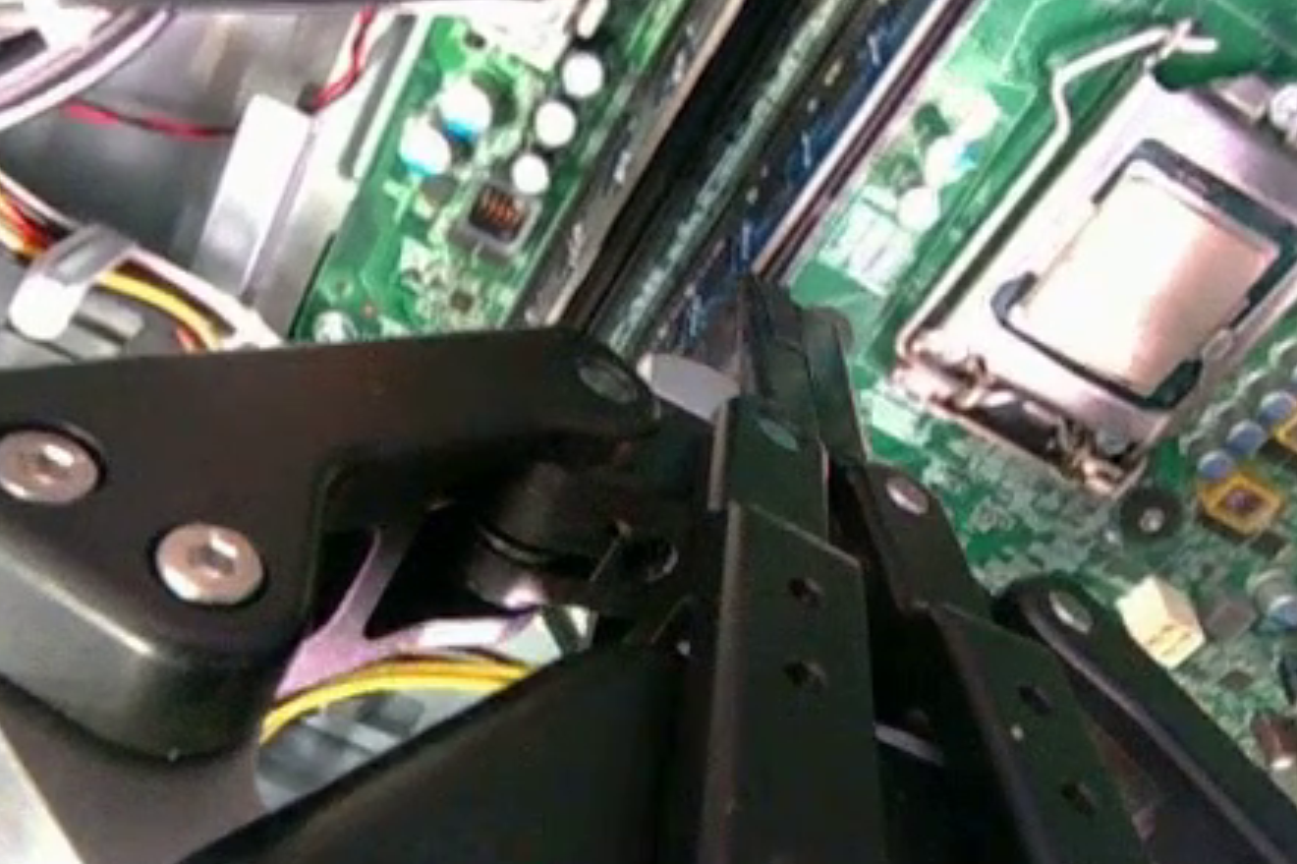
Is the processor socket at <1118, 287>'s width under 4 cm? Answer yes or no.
No.
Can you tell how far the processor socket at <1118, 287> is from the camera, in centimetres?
18.9 cm.
